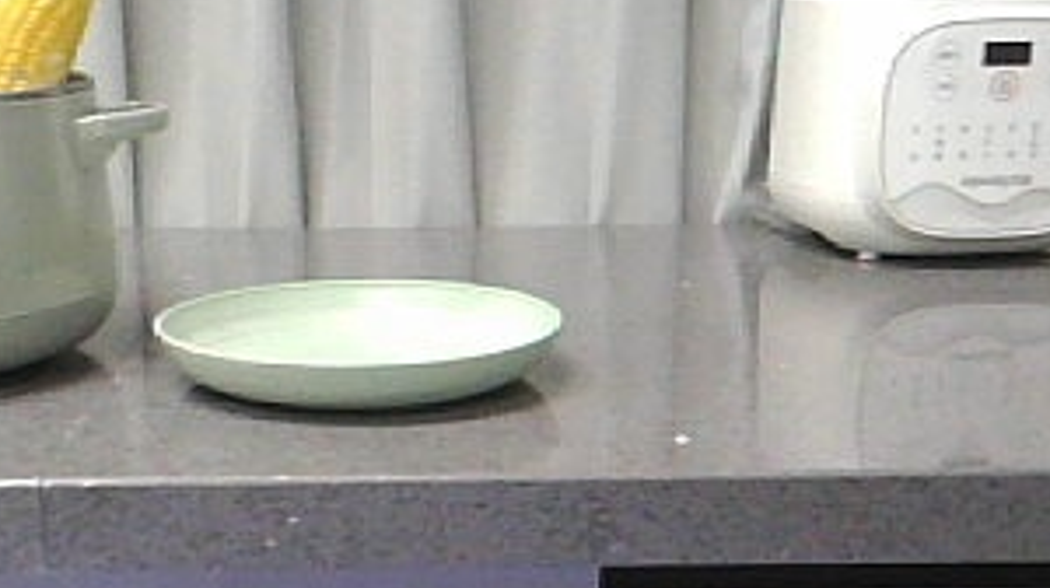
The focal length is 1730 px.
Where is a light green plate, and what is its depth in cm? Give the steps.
Position in the image: (442, 334)
Endpoints: (162, 344), (547, 344)
Size in the image = 547 - 162 = 385 px
Actual size ≈ 18.6 cm
Depth = focal length * actual size / size in the image = 1730 * 18.6 / 385 = 83.6 cm
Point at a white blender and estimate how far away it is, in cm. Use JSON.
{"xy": [950, 12], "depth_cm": 105.5}
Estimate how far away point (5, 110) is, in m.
0.815
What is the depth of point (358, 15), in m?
1.260
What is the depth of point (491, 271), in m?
1.169
